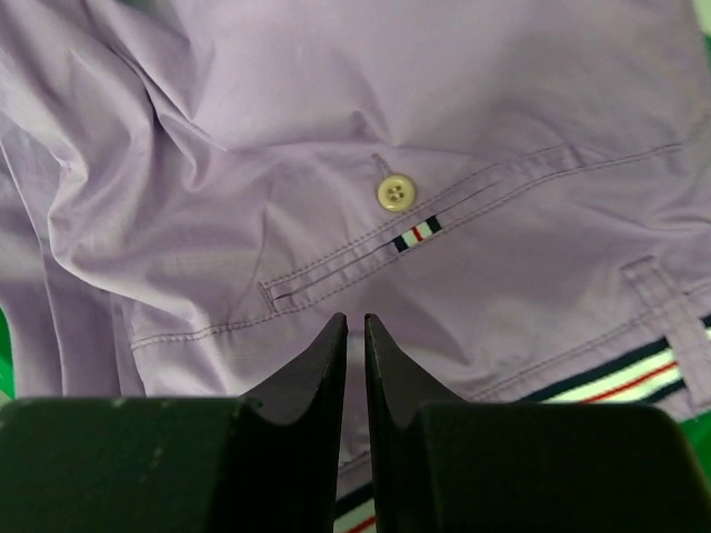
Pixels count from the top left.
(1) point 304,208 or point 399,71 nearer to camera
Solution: Point 399,71.
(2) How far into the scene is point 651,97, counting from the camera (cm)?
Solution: 12 cm.
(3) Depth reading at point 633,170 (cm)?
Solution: 14 cm.
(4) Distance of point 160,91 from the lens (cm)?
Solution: 17 cm.
